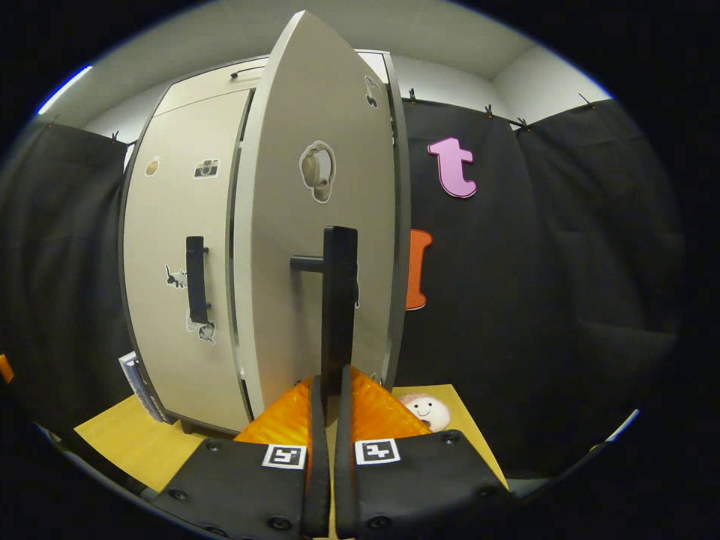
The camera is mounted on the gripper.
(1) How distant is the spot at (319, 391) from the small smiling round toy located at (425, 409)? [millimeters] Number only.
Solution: 323
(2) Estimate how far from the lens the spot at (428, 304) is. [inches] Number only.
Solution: 23.2
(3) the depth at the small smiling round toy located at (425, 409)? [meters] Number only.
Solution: 0.330
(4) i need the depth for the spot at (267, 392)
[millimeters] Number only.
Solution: 116
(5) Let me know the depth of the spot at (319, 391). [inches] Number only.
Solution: 4.3
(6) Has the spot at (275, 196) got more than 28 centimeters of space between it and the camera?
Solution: no
